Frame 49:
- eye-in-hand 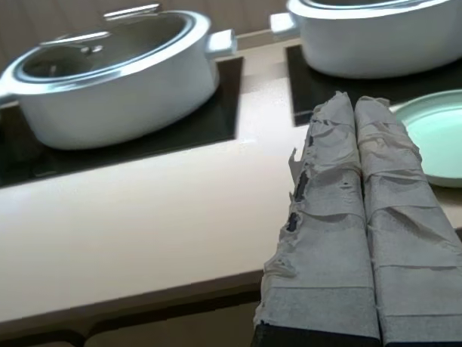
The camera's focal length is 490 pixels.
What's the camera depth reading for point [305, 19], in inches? The z-distance from the camera to point [305, 19] is 28.7 inches.
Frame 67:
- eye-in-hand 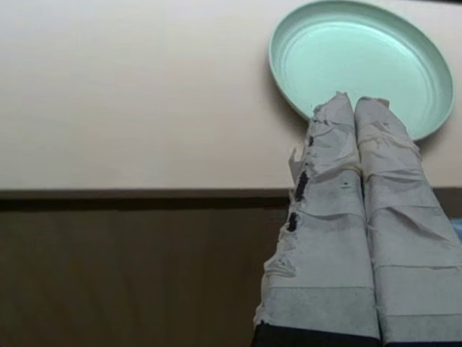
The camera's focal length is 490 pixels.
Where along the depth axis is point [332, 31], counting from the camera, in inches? Along the camera's viewing axis, point [332, 31] is 20.5 inches out.
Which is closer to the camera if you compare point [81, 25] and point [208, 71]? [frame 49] Out of point [81, 25] and point [208, 71], closest to the camera is point [208, 71].
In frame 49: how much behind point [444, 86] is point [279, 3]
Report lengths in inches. The extra depth of point [279, 3] over point [444, 86] is 13.5 inches.
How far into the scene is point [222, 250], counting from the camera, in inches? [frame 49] From where the picture was taken, point [222, 250] is about 19.5 inches away.
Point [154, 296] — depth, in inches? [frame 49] The distance from the camera to point [154, 296] comes out to 18.8 inches.
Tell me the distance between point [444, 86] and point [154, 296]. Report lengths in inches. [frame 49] In the real scene, point [444, 86] and point [154, 296] are separated by 18.8 inches, point to point.
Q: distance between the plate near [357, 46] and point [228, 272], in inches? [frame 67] In the real scene, the plate near [357, 46] and point [228, 272] are separated by 11.4 inches, point to point.
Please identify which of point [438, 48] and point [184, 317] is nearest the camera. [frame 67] In the depth comparison of point [438, 48] and point [184, 317], the closer one is point [438, 48].
